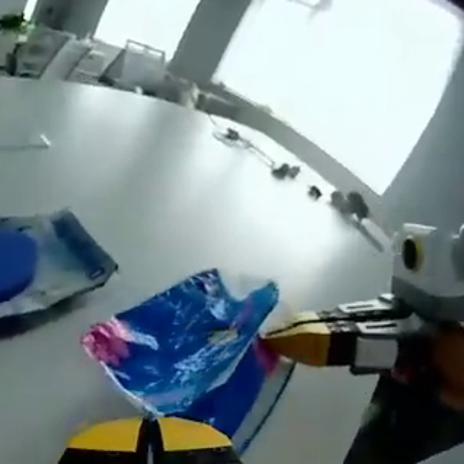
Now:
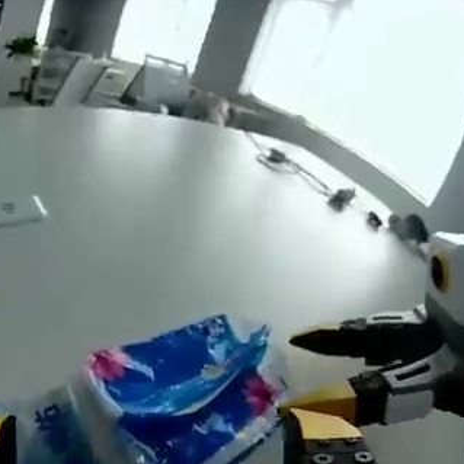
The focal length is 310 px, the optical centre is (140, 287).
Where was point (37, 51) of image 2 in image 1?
[23, 28]
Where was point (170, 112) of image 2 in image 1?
[146, 93]
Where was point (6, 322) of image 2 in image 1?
[30, 189]
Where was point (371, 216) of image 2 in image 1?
[313, 189]
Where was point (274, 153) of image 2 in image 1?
[230, 132]
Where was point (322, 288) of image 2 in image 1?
[244, 212]
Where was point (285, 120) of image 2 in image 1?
[250, 108]
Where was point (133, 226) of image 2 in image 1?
[108, 157]
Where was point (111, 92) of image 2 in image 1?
[90, 72]
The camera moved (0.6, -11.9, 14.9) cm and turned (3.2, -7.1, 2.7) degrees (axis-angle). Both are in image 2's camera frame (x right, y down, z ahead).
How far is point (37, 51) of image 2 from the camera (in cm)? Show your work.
Match in image 1: (23, 28)
Lens distortion: too large to triangulate
Depth ≈ 227.1 cm
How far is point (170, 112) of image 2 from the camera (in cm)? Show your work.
Match in image 1: (146, 93)
Lens distortion: too large to triangulate
Depth ≈ 187.2 cm
